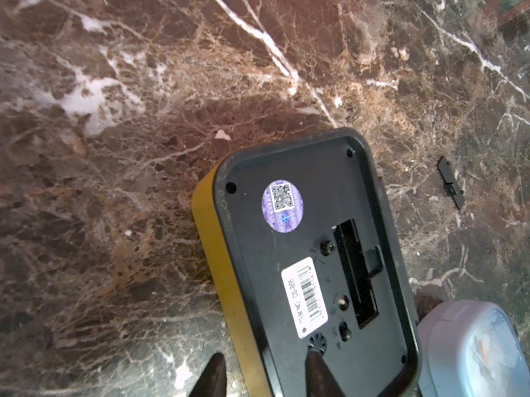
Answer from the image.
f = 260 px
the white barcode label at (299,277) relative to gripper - Right by 0.017 m, up by 0.010 m, forward by 0.035 m.
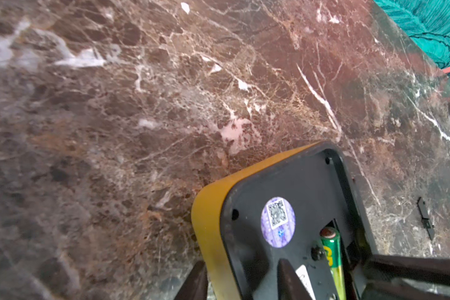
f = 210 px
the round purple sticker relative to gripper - Right by 0.019 m, up by 0.011 m, forward by 0.018 m.
